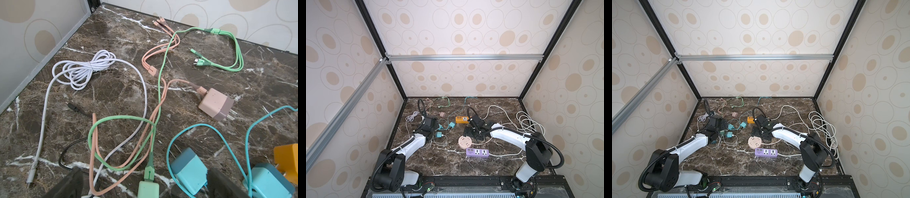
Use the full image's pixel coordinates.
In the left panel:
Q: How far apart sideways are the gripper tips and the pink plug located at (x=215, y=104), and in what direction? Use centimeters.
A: right: 12.9 cm
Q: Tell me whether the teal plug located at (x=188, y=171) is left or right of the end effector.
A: right
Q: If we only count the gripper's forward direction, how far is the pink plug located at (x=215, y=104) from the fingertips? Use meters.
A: 0.137 m
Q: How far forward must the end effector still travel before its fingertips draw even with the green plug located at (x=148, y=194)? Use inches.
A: 1.2 in
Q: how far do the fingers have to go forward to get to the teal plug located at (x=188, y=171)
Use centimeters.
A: 5.7 cm
